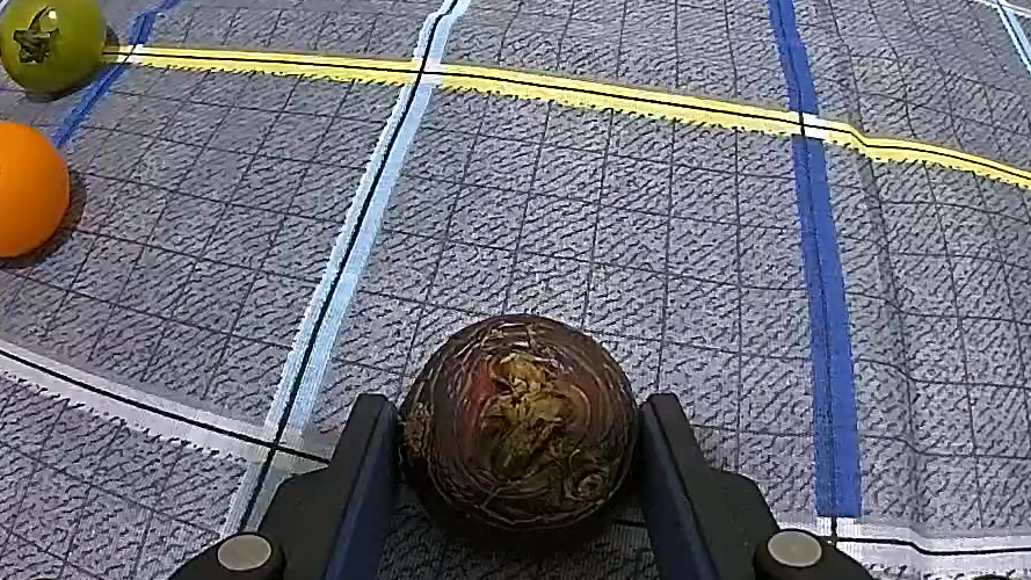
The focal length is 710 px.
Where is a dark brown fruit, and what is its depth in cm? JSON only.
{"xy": [520, 432], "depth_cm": 10.1}
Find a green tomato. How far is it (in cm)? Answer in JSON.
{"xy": [50, 34], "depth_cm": 17.6}
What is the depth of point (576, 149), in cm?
17.3
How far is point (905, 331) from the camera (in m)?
0.137
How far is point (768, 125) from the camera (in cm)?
17.8
